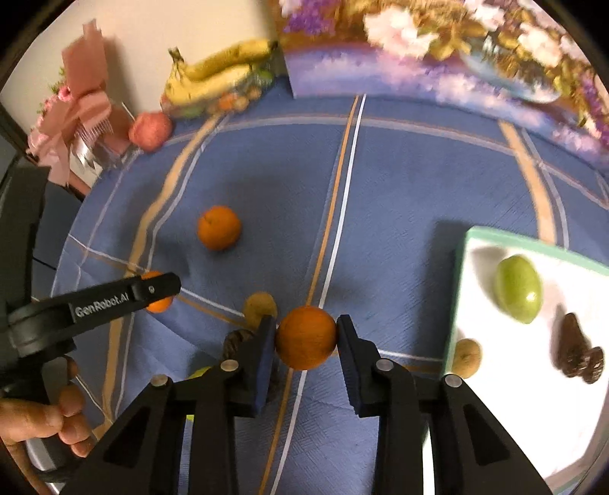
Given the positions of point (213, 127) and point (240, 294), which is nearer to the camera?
point (240, 294)

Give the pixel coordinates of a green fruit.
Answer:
[518,289]

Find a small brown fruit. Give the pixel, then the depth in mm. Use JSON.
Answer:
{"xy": [260, 306], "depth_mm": 159}

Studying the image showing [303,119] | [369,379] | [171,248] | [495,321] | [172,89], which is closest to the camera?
[369,379]

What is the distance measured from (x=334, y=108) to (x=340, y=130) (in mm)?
53

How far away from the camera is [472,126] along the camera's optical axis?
18.9cm

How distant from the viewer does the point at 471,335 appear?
0.129 meters

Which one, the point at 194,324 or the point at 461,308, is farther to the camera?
the point at 194,324

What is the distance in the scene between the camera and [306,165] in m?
0.214

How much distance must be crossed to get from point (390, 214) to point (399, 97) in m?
0.191

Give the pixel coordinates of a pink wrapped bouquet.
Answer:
(76,110)

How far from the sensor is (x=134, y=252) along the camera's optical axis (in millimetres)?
241

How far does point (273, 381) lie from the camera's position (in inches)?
6.09

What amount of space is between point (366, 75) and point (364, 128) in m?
0.095

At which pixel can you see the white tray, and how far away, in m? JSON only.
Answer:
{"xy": [462, 266], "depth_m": 0.123}

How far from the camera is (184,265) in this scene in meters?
0.211

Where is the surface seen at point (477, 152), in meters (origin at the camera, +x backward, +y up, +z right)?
(-0.174, 0.113, 0.182)

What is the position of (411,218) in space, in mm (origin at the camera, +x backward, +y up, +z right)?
(-171, 34, 86)

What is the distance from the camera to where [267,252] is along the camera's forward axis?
19.3cm

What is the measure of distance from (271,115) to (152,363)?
12.89 inches

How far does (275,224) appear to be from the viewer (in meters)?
0.200
